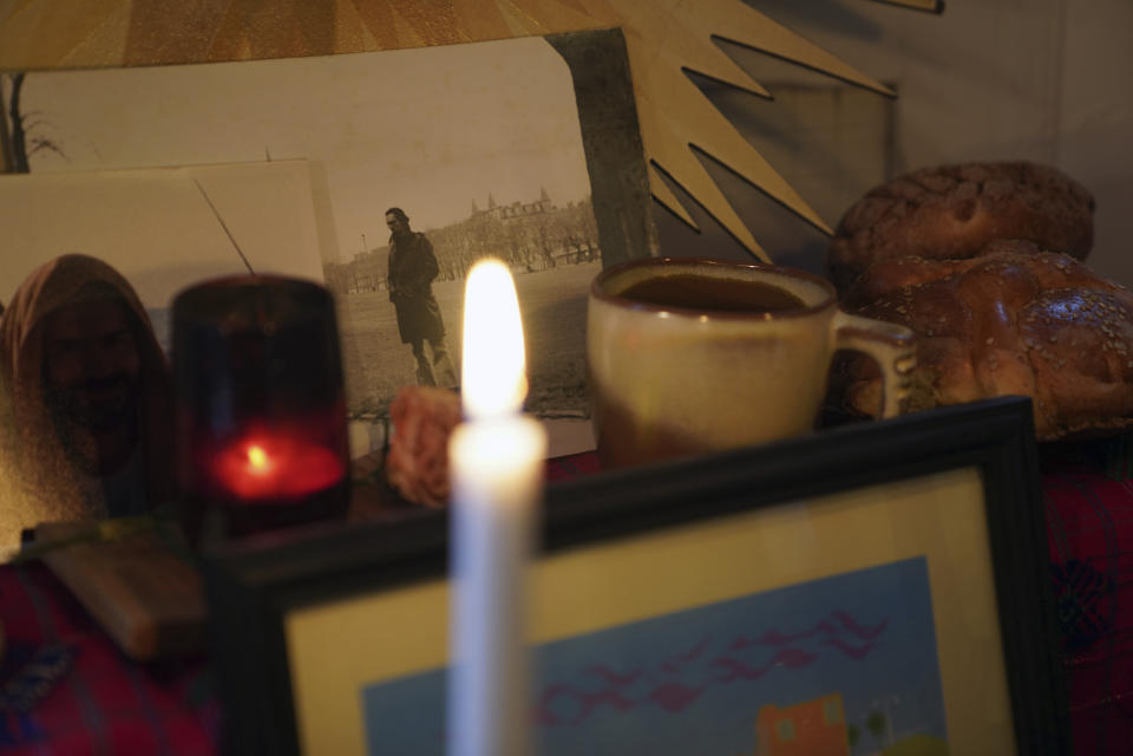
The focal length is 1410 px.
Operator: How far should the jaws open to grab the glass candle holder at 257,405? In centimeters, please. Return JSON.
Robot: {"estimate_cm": 5.5}
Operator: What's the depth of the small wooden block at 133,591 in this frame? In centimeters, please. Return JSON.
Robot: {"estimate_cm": 45.9}
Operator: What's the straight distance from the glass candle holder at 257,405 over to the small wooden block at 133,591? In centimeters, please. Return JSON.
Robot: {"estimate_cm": 7.4}
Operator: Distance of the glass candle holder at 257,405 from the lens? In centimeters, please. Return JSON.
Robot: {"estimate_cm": 45.3}
